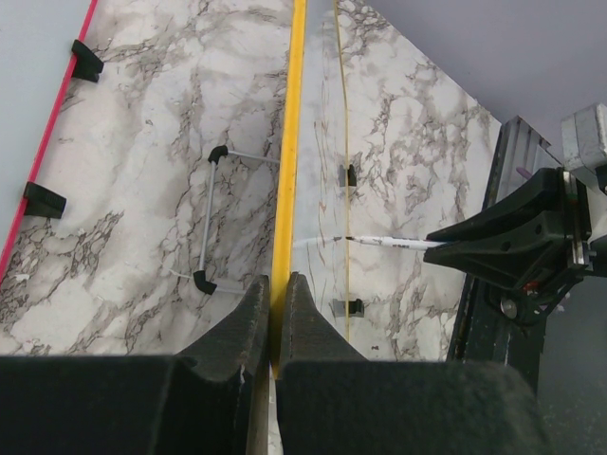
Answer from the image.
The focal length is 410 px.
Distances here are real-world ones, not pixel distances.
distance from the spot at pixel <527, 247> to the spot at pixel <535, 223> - 18 mm
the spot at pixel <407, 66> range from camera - 667 mm
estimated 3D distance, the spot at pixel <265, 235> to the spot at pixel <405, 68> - 411 mm
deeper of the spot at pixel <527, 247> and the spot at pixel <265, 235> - The spot at pixel <265, 235>
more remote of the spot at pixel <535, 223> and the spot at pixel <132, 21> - The spot at pixel <132, 21>
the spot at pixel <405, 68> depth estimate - 663 mm
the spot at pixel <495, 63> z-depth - 704 mm
